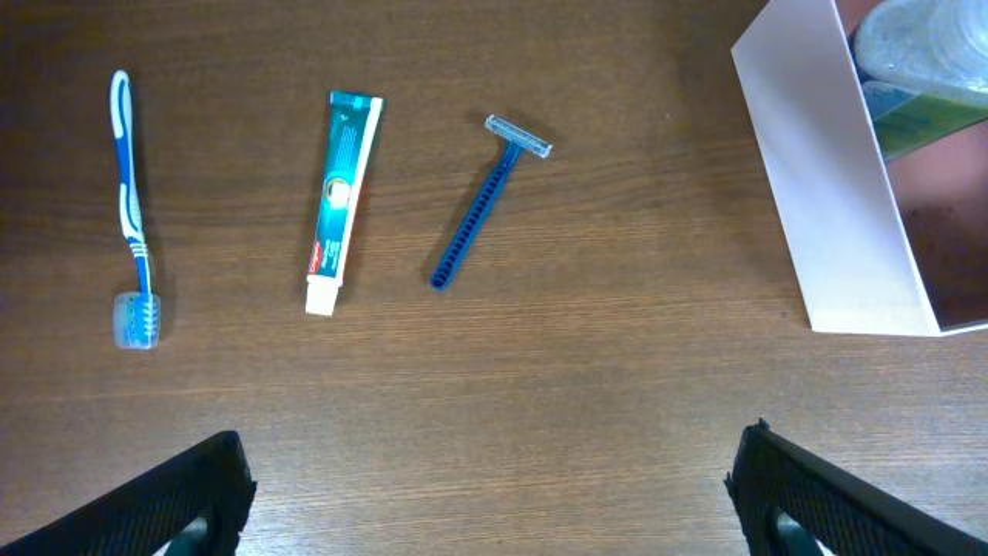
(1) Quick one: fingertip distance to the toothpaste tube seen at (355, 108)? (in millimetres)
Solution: Around 288 millimeters to the toothpaste tube seen at (355, 108).
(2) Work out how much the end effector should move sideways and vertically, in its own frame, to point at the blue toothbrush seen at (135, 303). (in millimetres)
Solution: The alignment correction needed for the blue toothbrush seen at (135, 303) in the gripper frame is 229 millimeters left and 81 millimeters down.
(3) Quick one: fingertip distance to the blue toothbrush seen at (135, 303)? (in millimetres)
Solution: Around 318 millimeters to the blue toothbrush seen at (135, 303).
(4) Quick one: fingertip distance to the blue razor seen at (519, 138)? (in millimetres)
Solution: Around 252 millimeters to the blue razor seen at (519, 138).
